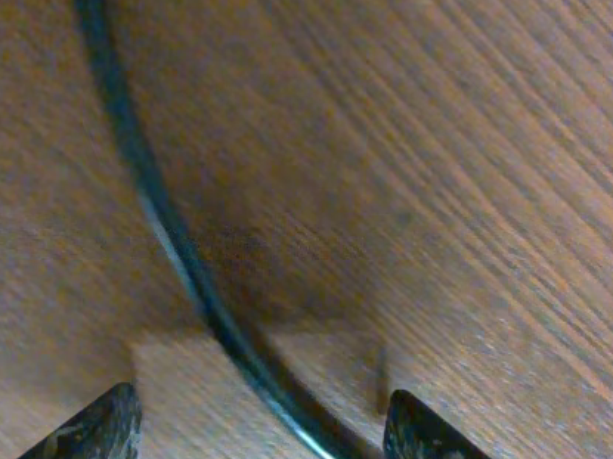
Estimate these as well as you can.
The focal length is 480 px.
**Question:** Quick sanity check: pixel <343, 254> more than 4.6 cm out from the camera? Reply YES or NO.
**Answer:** YES

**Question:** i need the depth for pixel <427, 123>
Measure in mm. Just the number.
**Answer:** 107

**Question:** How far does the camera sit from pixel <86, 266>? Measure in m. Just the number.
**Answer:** 0.097

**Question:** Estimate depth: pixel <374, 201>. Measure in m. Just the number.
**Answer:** 0.106

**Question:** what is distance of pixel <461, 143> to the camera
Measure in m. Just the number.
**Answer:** 0.108

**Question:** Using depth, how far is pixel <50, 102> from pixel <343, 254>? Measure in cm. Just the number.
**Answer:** 6.9

